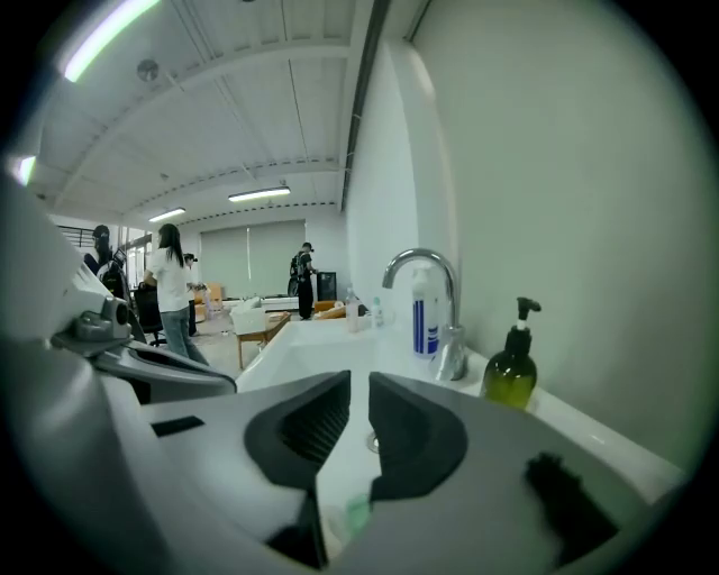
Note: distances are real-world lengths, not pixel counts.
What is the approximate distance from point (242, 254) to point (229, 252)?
0.37 m

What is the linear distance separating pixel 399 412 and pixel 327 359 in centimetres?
51.8

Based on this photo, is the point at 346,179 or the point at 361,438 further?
the point at 346,179

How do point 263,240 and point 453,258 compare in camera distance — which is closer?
point 453,258

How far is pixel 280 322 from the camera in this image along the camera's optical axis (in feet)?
6.97

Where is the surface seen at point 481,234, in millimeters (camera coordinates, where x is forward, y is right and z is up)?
(453, 374, 173)

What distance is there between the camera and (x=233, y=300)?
367.6 cm

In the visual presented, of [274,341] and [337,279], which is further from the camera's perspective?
[337,279]

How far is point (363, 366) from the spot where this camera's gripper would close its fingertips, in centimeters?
49.4

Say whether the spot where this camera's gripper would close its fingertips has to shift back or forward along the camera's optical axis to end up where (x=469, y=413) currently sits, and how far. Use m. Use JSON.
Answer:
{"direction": "back", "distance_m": 0.053}

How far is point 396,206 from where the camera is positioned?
2.361ft

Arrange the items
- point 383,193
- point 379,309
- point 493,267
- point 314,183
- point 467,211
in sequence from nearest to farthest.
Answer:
point 493,267, point 467,211, point 379,309, point 383,193, point 314,183

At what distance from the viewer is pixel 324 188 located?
339.3 cm

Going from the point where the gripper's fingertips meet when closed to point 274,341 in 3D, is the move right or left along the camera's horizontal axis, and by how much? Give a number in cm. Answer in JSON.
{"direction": "left", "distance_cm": 27.4}

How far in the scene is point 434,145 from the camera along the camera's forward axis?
1.712 ft

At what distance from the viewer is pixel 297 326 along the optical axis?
702 millimetres

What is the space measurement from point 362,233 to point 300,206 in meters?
2.99

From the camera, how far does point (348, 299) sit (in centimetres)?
64.5

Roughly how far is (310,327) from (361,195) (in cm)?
146.8

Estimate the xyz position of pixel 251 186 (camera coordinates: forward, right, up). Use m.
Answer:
(2.742, -2.217, 2.053)

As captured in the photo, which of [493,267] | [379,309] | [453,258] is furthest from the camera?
[379,309]

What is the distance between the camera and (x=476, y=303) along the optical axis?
0.49 meters

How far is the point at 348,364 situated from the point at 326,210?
410.3 centimetres

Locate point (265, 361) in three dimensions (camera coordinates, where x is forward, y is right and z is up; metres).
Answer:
(0.388, -0.250, -0.187)

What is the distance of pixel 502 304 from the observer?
394 mm

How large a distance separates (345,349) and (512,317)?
1.699 feet

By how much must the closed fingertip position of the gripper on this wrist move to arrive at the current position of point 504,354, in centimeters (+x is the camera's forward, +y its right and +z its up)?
(3.7, 16.1, -1.7)
